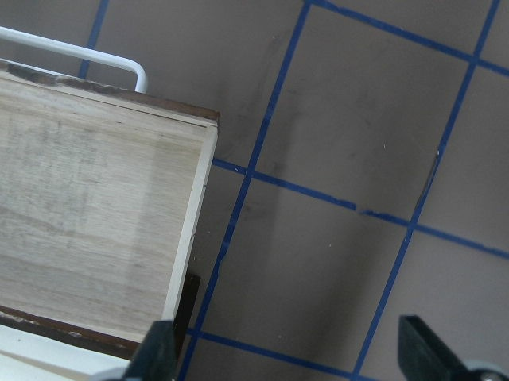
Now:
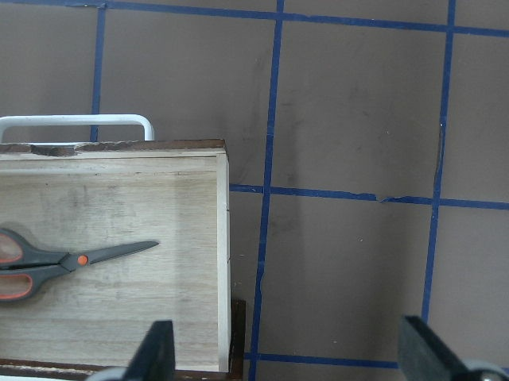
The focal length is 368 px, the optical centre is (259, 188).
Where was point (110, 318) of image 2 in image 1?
[55, 266]
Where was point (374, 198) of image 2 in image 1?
[354, 208]
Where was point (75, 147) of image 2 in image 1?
[57, 78]
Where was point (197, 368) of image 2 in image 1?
[135, 337]
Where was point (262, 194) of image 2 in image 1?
[243, 176]
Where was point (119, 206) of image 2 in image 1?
[91, 153]
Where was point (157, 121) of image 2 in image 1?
[153, 73]
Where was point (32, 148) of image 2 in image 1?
[9, 66]
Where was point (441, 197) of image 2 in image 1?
[418, 222]
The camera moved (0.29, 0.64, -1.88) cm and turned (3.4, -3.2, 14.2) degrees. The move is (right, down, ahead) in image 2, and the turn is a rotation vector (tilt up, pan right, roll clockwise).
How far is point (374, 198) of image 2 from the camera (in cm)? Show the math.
Match in image 1: (354, 208)
Lens distortion: small
With the camera's turn undone = (354, 208) rotated by (-3.4, 3.2, -14.2) degrees = (381, 203)
Shift in x = 381 − 374 = 7 px, too small to triangulate
Estimated depth ≈ 51.0 cm
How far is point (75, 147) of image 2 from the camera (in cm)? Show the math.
Match in image 1: (57, 78)
Lens distortion: small
With the camera's turn undone = (57, 78) rotated by (-3.4, 3.2, -14.2) degrees = (68, 152)
Shift in x = 68 − 75 = -7 px, too small to triangulate
Estimated depth ≈ 34.3 cm
